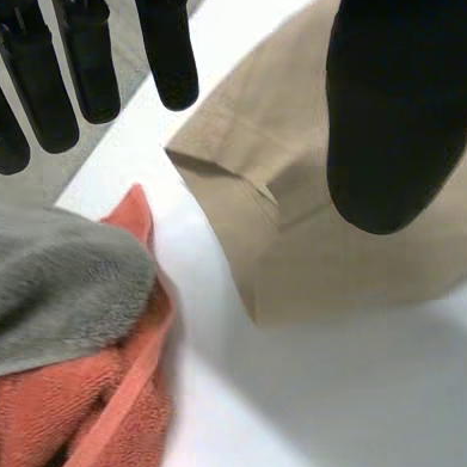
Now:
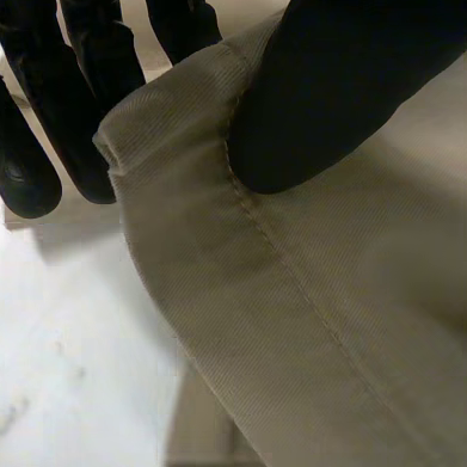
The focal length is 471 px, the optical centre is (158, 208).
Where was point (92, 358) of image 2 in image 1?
out of view
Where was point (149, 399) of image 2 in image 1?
out of view
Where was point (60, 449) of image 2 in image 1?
out of view
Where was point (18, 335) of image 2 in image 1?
out of view
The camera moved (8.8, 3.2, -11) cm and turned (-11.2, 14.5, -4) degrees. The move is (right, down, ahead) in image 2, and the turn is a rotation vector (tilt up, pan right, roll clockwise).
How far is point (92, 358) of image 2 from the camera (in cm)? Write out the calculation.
In image 1: out of view, so can't triangulate
Estimated depth ≈ 24.0 cm
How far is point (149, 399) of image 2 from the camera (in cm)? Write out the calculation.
In image 1: out of view, so can't triangulate
Estimated depth ≈ 21.4 cm
